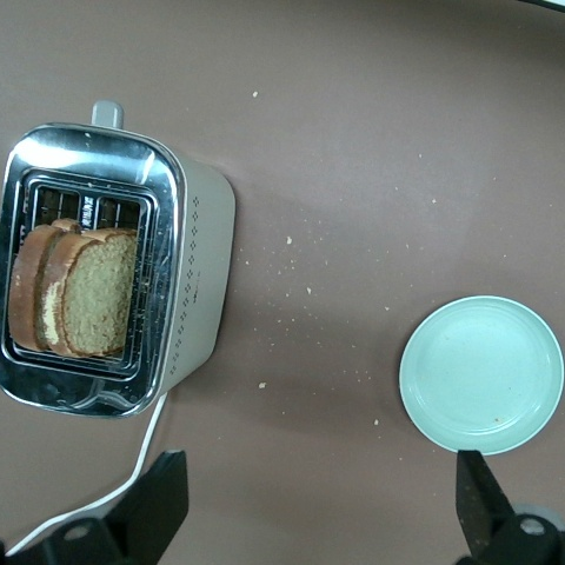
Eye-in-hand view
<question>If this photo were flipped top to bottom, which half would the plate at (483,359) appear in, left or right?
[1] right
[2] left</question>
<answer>1</answer>
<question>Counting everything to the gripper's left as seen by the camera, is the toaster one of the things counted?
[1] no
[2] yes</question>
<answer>2</answer>
